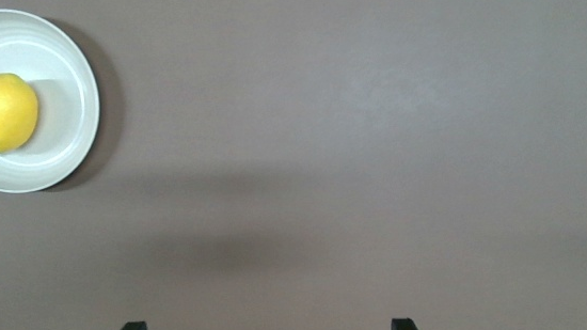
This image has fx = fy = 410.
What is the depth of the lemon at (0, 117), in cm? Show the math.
Real size ≈ 8.2 cm
Edge pixels: (0, 74), (0, 153)
Size in the image = 153 - 74 = 79 px
Depth = focal length · real size / size in the image = 410 · 8.2 / 79 = 42.6 cm
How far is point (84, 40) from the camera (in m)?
0.46
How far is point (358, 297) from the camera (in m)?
0.47
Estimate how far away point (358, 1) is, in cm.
44.4
